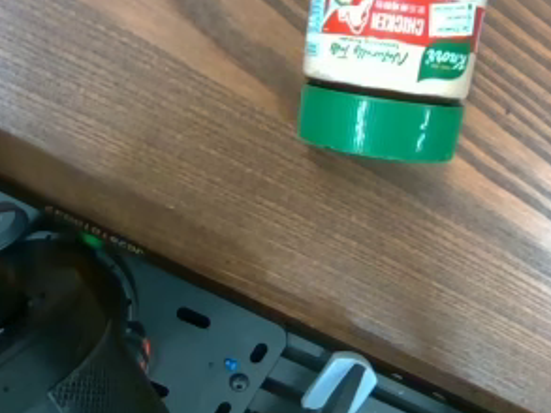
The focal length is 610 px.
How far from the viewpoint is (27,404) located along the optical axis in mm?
131

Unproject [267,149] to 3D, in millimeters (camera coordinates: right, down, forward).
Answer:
(-3, -26, 287)

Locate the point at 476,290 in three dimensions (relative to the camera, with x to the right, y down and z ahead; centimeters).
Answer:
(10.7, 4.4, 31.5)

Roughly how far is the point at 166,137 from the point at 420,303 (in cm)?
15.3

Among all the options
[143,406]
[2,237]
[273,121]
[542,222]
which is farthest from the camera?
[542,222]

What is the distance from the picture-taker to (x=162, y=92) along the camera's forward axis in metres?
0.277

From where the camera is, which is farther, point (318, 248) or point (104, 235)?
point (318, 248)

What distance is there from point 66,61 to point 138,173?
5.6 cm

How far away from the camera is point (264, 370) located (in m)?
0.276

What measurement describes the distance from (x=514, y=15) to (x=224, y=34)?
0.134m

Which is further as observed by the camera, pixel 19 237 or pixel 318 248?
pixel 318 248

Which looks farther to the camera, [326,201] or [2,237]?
[326,201]

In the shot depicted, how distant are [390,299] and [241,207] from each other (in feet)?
0.300

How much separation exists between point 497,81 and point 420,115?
3.53 inches

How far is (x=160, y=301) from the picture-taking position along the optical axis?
0.260 m

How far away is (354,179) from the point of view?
294 millimetres

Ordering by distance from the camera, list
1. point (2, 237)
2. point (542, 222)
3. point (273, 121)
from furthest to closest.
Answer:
point (542, 222) > point (273, 121) > point (2, 237)

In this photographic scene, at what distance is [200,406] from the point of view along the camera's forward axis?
27.8 cm

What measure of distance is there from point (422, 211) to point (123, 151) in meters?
0.145

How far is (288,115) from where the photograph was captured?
0.930 ft

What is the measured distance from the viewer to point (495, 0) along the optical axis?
0.278 m

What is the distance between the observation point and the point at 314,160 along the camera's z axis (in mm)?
290

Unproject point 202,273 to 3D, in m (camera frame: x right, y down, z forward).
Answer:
(-0.035, 0.033, 0.300)
